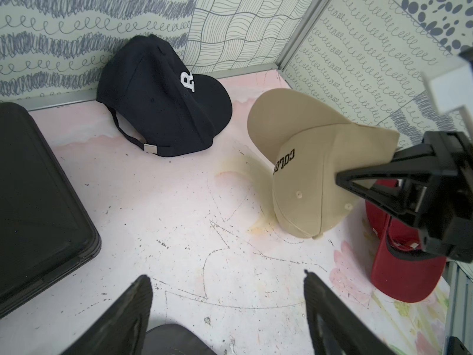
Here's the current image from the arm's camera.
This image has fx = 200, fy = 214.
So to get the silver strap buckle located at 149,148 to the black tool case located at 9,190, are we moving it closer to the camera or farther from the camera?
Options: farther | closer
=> closer
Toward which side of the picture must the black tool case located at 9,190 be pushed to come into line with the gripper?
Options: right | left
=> right
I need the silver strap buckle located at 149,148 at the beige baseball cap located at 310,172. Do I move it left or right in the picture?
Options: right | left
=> right
